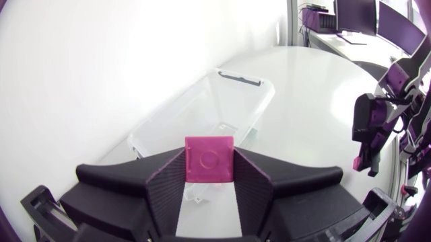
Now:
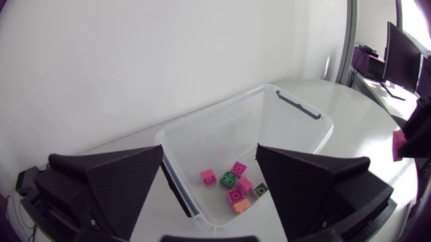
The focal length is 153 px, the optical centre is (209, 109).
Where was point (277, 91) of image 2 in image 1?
[219, 71]
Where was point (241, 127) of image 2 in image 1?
[197, 111]
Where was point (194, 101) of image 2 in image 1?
[157, 101]
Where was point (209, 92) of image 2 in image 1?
[168, 89]
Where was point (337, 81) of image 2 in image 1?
[289, 44]
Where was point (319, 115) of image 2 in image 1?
[259, 81]
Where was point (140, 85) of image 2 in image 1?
[106, 102]
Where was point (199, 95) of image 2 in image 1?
[159, 95]
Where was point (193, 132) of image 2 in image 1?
[156, 127]
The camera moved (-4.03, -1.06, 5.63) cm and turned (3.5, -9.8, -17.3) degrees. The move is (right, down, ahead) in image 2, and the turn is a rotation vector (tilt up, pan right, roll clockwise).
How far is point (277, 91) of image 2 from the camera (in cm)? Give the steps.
Match in image 1: (219, 71)
Lens distortion: too large to triangulate
Depth by eye ≈ 32.5 cm
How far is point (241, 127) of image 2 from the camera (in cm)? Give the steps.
Match in image 1: (197, 111)
Lens distortion: small
With the camera's turn undone = (197, 111) rotated by (-3.5, 9.8, 17.3) degrees = (221, 121)
Shift in x = 221 - 241 = -20 px
Pixels from centre = 221 - 209 = 12 px
Depth = (focal length · move right - pixels from centre · move ahead) / shift = (153 · (-4.03) - 12 · 5.63) / (-20) = (-616.59 - 67.56) / (-20) = -684.15 / (-20) = 34.2 cm
